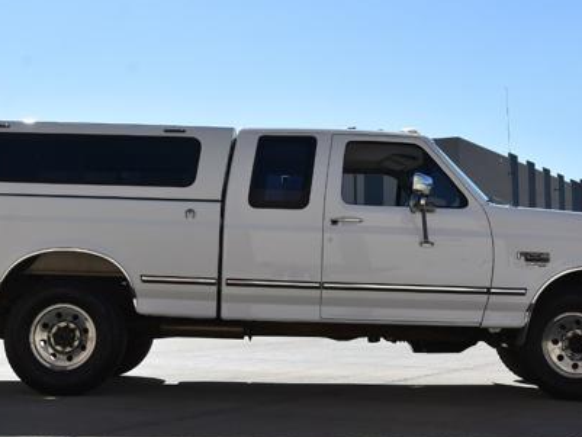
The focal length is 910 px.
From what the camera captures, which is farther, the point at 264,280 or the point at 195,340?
the point at 195,340

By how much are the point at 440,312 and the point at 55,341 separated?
3307mm

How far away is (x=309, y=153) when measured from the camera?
318 inches

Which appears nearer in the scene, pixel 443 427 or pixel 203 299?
pixel 443 427

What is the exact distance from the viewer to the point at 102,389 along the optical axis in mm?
8161

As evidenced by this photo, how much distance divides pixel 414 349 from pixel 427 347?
0.40ft

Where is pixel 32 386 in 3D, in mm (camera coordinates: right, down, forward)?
(-2203, 1435, 7786)

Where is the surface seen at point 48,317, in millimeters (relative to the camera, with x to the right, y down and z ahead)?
(-2091, 851, 7874)

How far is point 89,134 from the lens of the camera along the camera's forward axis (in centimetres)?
805

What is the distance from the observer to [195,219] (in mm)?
7837

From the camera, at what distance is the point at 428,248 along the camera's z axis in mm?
7794

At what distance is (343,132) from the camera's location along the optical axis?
815 centimetres

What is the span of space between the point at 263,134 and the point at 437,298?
210 cm

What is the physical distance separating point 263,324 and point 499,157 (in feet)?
76.9

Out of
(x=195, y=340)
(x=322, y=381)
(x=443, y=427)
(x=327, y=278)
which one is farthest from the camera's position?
(x=195, y=340)

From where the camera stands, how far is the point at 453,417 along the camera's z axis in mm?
6875

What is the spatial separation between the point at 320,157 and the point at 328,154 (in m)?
0.08

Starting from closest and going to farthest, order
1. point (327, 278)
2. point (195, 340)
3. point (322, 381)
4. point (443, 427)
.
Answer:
1. point (443, 427)
2. point (327, 278)
3. point (322, 381)
4. point (195, 340)

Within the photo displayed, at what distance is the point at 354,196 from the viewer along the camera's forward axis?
8.04m

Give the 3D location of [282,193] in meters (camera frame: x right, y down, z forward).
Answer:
(-0.08, -0.22, 7.94)

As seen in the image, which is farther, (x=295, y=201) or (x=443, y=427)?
(x=295, y=201)

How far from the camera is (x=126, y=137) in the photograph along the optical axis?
26.4 ft

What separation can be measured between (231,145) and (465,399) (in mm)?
3001
